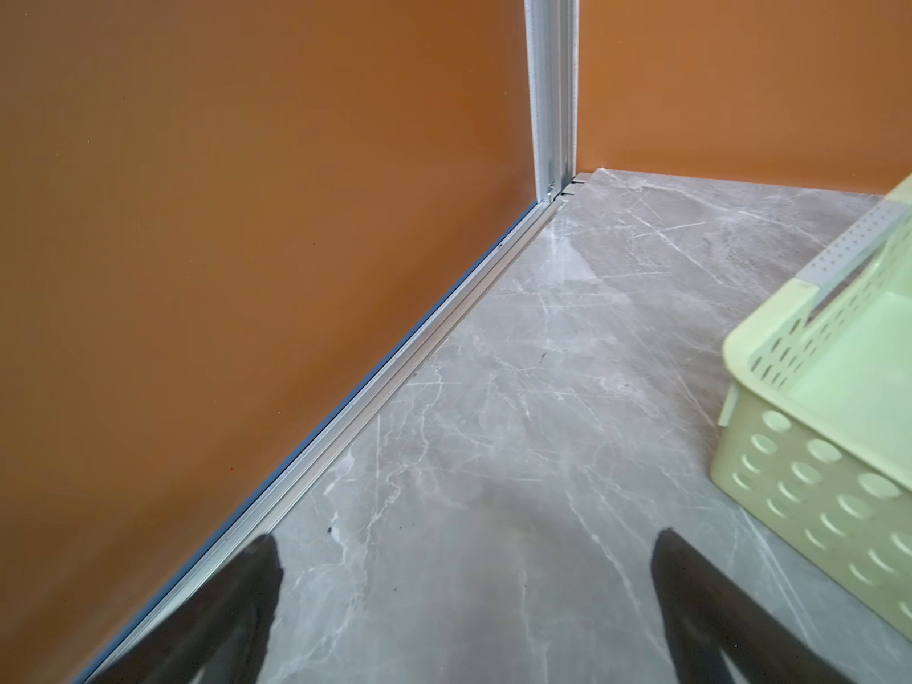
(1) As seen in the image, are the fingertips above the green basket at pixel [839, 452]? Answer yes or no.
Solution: No
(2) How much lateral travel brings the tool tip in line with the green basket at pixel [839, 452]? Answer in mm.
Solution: 121 mm to the right
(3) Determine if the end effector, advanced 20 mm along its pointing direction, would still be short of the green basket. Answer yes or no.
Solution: Yes
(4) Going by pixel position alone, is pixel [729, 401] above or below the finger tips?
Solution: Above
